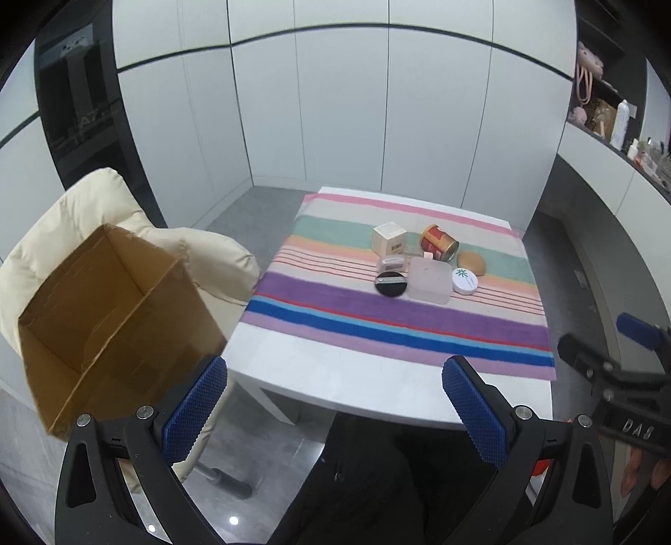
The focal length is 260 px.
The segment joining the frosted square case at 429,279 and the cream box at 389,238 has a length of 0.104m.
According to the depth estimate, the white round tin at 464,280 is 0.434m from the camera.
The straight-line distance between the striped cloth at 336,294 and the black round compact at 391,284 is 0.096m.
